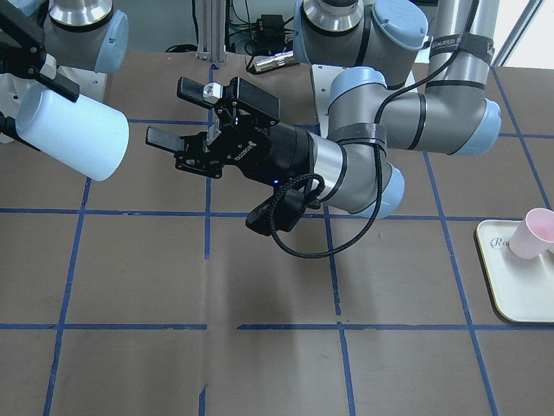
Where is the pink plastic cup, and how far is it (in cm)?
(540, 229), 93.3 cm
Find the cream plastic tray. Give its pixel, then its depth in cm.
(535, 289), 91.3 cm
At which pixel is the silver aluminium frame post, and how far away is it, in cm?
(211, 24), 111.1 cm
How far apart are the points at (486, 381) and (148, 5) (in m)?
2.259
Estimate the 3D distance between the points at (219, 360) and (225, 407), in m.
0.081
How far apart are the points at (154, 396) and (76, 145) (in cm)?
47.7
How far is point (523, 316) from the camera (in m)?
0.889
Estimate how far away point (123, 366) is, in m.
0.808
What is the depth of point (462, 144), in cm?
63.8
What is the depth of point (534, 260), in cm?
94.9
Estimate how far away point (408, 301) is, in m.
0.895
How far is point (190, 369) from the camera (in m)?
0.811
